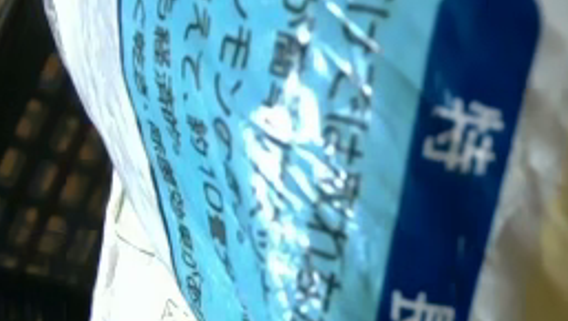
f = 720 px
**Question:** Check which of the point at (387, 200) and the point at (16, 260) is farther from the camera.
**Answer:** The point at (16, 260)

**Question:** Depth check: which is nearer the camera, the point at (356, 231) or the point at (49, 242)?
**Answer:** The point at (356, 231)

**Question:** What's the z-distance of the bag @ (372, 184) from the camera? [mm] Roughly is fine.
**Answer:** 64 millimeters

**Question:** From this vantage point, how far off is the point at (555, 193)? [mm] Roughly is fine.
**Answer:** 61 millimeters

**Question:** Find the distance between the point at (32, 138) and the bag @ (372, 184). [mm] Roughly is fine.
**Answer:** 495 millimeters

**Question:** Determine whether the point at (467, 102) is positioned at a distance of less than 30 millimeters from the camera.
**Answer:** No

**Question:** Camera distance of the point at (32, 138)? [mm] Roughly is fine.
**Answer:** 523 millimeters

